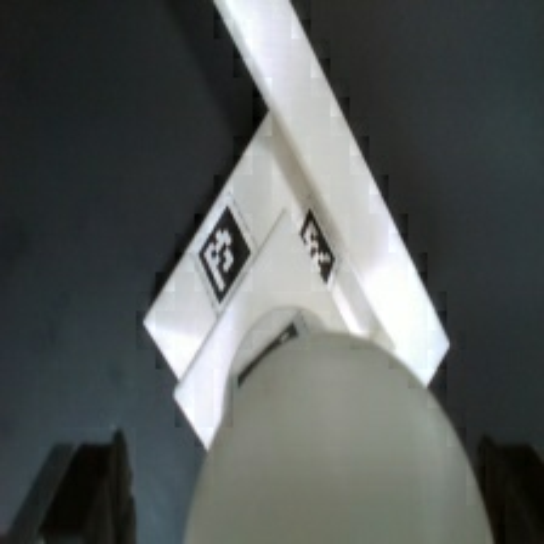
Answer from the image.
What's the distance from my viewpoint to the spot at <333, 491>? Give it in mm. About 66 mm.
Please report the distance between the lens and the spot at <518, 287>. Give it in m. About 0.222 m.
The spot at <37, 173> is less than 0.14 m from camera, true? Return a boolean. False
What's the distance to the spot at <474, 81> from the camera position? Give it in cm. About 20.6 cm.
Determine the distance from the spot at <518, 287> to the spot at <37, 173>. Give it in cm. About 25.7 cm.
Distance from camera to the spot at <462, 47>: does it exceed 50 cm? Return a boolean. False
